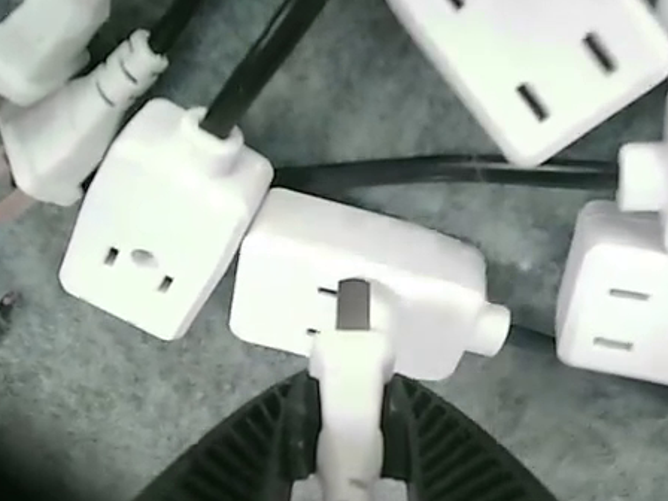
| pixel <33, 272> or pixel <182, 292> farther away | pixel <33, 272> |
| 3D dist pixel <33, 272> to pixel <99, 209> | 0.06 m |
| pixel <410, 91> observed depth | 0.13 m |
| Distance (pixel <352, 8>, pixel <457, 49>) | 0.02 m |
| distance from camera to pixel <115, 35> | 0.15 m |
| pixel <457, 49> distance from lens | 0.12 m |
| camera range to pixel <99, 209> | 0.14 m |
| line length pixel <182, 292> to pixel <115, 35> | 0.06 m |
